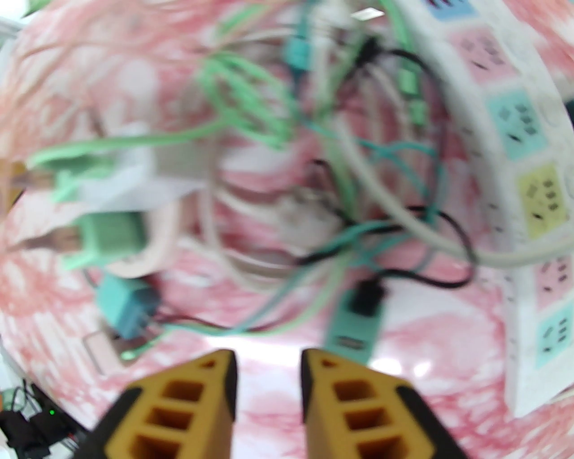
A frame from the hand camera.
My fingers vs the teal outlet near (511,126): how far apart, left to right, in cm? Use signs: + is right.
+12.1
How long is a straight line from the fingertips to the plug near (128,303), in cm?
13.9
Which direction along the image's vertical axis must the gripper shift to point at the teal outlet near (511,126)?
up
